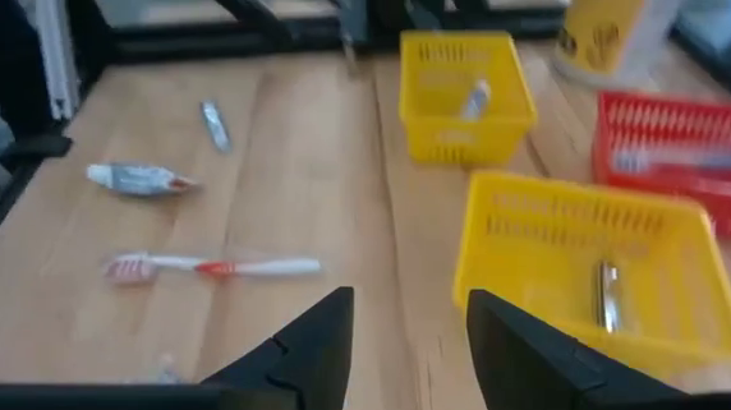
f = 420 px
sideways offset of the pink brush @ (x=134, y=267) from fingertips	Left: 7.6 inches.
camera range to the pink brush @ (x=134, y=267)	12.1 inches.
